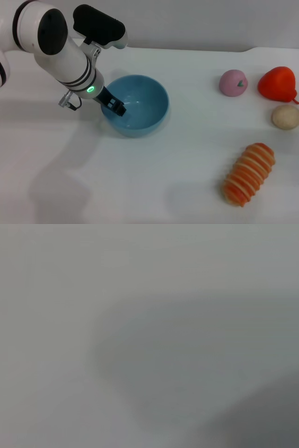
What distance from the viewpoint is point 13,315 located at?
0.912 ft

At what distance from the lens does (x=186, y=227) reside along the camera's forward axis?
11.10 inches

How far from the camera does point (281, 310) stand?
262 millimetres

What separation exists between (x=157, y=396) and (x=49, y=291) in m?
0.063

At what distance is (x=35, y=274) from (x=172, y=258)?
0.055m

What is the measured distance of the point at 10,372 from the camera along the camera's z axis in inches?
10.57

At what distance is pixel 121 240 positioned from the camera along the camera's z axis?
0.284 m

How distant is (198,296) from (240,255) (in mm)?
25

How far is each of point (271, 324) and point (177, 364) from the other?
39 mm

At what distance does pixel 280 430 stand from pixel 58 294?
10.3 cm

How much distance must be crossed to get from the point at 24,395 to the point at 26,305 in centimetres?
3.7

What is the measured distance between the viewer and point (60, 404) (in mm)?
260

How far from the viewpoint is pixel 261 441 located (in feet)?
0.798

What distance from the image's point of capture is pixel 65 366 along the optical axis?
10.48 inches

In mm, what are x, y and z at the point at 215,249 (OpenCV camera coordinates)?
(27, -35, 276)

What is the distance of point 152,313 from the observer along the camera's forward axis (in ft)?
0.883

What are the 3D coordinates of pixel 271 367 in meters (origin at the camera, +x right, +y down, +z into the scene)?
(0.045, 0.012, 0.253)

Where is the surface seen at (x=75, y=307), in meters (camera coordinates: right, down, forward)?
(-0.029, -0.011, 0.275)
